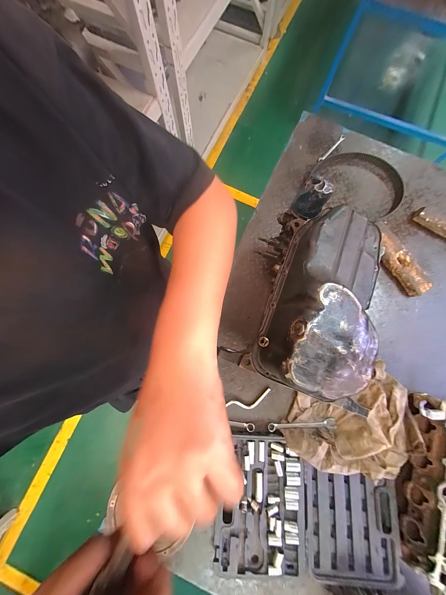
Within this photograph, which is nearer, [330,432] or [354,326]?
[354,326]

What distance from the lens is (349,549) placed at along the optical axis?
59.3 centimetres

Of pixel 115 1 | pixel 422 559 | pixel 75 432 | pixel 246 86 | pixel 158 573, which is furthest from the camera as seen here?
pixel 246 86

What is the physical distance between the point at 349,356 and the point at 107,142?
0.43 m

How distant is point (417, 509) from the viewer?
59.9 centimetres

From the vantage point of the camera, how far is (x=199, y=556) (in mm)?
601

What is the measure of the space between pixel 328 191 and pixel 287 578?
1.11m

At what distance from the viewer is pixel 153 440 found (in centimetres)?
12.8

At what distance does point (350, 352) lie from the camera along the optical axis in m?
0.34

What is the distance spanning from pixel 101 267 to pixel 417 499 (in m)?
1.07

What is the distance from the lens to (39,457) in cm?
122.3

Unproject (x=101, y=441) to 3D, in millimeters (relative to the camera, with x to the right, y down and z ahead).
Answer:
(-799, 945, 1269)

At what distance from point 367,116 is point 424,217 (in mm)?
1237

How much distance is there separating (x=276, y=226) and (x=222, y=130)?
133.9 centimetres

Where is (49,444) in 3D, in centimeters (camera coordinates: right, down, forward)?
(-111.0, 93.5, 123.5)

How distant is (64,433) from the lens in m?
1.25

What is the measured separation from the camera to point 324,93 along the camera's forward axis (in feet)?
4.51

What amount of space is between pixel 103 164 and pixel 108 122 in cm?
3.1

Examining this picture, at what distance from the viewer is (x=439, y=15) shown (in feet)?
3.48

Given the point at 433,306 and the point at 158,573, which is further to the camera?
the point at 433,306

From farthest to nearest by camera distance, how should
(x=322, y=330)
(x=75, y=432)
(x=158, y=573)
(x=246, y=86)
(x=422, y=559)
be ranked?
1. (x=246, y=86)
2. (x=75, y=432)
3. (x=422, y=559)
4. (x=322, y=330)
5. (x=158, y=573)

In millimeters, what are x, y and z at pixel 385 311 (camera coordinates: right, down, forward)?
(632, 53, 751)

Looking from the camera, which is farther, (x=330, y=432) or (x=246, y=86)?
(x=246, y=86)
